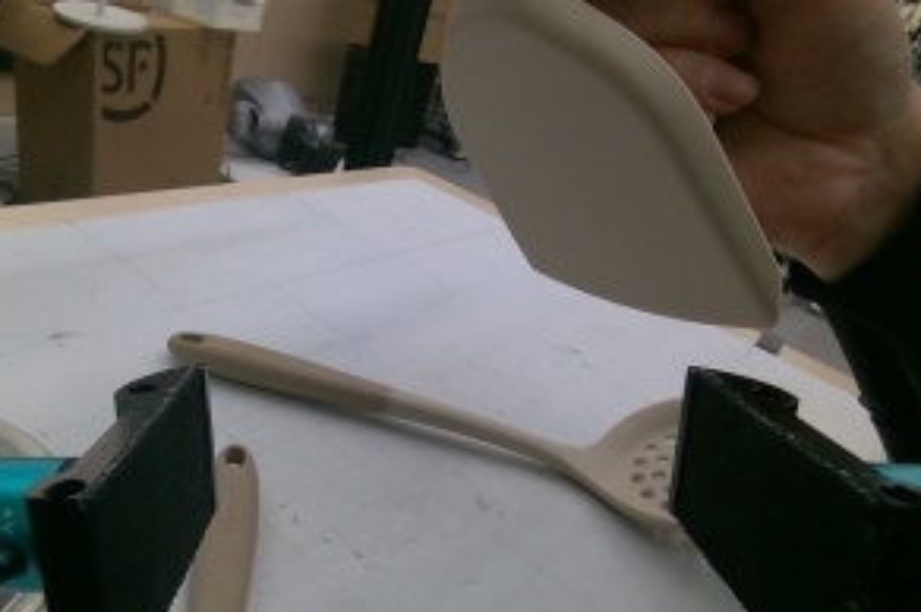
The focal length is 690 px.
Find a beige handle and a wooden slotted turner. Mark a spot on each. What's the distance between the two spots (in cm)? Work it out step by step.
Beige handle: at (222, 566), depth ≈ 24.5 cm
Wooden slotted turner: at (616, 465), depth ≈ 36.4 cm
Difference in the image plane ≈ 18.4 cm
Depth difference = 36.4 - 24.5 = 11.9 cm
Total distance = sqrt(difference in the image plane^2 + depth difference^2) = sqrt(18.4^2 + 11.9^2) = 21.9 cm
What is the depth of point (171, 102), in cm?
184.5
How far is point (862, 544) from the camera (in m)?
0.068
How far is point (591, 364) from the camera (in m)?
0.482
